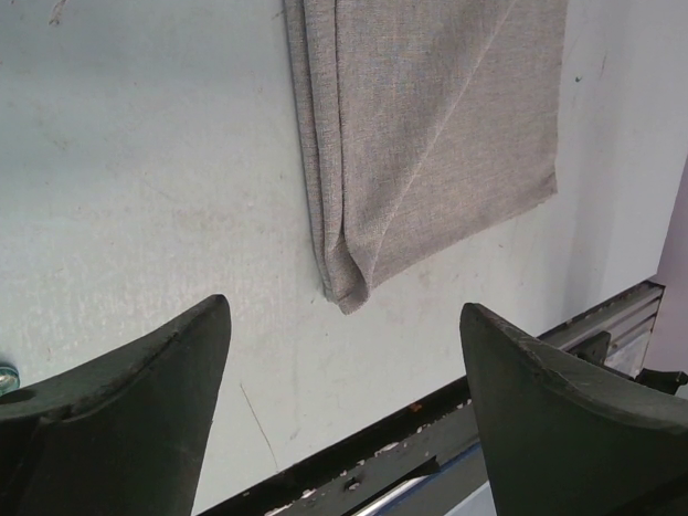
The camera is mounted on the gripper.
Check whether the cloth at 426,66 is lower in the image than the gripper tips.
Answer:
No.
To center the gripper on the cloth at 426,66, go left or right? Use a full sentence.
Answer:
For alignment with the cloth at 426,66, the direction of travel is right.
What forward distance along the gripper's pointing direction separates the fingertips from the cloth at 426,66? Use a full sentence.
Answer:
Ignoring sideways offset, the cloth at 426,66 is ahead of the fingertips along the gripper's axis by 18.1 centimeters.
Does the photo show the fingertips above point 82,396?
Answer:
Yes.
